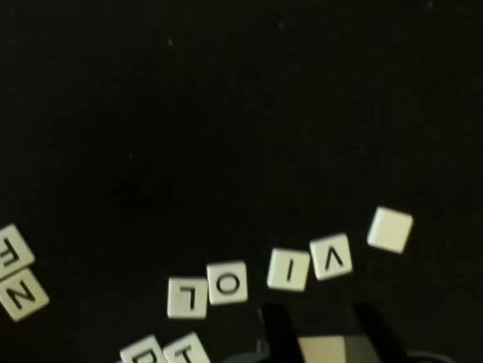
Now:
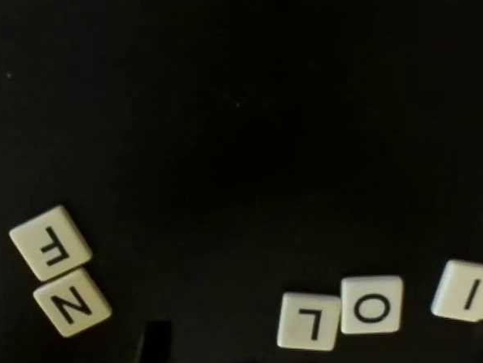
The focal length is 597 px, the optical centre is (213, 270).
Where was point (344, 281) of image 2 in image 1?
[207, 266]
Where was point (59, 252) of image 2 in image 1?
[12, 256]
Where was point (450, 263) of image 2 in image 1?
[273, 250]
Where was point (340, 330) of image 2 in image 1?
[209, 301]
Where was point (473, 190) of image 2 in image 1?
[280, 202]
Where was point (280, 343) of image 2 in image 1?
[169, 314]
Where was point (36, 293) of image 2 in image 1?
out of view
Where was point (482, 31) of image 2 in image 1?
[270, 106]
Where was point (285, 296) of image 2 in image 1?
[170, 279]
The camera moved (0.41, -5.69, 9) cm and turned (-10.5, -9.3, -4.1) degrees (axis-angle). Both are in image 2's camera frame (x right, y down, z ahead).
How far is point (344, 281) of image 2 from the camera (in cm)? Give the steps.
Same point in image 1: (207, 266)
Lens distortion: small
Without the rotation = (207, 266) rotated by (10.5, 9.3, 4.1) degrees = (310, 157)
Shift in y = 157 - 281 = -124 px
Pixels from centre = 157 - 270 = -113 px
Depth = (focal length × move down - pixels from centre × move ahead) / shift = (597 × (-5.69) - (-113) × 9) / (-124) = (-3396.93 - (-1017)) / (-124) = -2379.93 / (-124) = 19.2 cm
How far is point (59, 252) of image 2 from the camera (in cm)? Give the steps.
Same point in image 1: (12, 256)
Lens distortion: small
Without the rotation = (12, 256) rotated by (10.5, 9.3, 4.1) degrees = (117, 137)
Shift in y = 137 - 252 = -115 px
Pixels from centre = 137 - 270 = -133 px
Depth = (focal length × move down - pixels from centre × move ahead) / shift = (597 × (-5.69) - (-133) × 9) / (-115) = (-3396.93 - (-1197)) / (-115) = -2199.93 / (-115) = 19.1 cm
